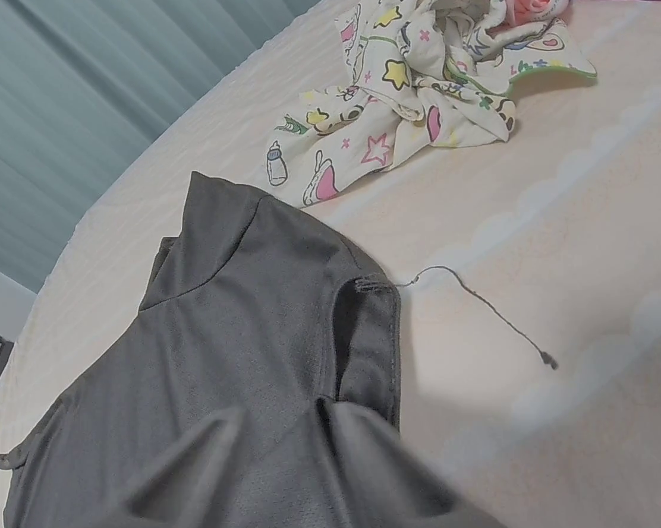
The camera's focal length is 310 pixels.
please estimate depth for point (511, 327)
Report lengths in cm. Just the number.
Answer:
12.1
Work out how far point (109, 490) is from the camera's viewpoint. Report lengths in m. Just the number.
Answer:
0.168
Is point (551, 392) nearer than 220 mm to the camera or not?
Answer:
Yes
